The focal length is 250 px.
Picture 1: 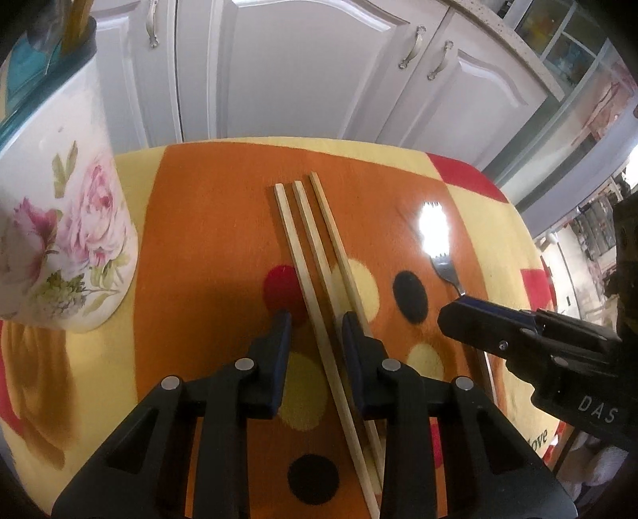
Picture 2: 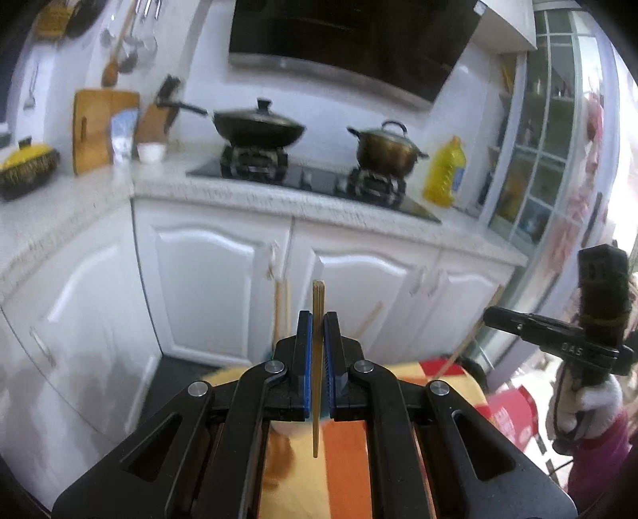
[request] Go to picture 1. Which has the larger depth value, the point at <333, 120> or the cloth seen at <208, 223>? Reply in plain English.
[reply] The point at <333, 120>.
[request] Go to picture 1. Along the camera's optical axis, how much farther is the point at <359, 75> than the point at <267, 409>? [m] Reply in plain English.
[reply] by 0.300 m
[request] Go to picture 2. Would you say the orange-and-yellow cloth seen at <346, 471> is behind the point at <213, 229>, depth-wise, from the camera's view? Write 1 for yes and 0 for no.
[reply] 0
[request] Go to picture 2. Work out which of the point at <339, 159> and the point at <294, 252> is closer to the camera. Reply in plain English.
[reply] The point at <294, 252> sits closer.
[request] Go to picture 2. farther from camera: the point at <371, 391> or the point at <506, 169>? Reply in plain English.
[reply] The point at <506, 169> is further.
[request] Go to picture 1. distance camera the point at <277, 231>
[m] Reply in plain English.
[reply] I'd estimate 0.150 m.
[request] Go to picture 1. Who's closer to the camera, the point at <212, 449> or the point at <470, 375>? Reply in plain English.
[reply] The point at <212, 449>, I think.
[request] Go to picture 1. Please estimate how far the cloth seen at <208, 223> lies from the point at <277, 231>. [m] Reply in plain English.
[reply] Estimated: 0.044 m.
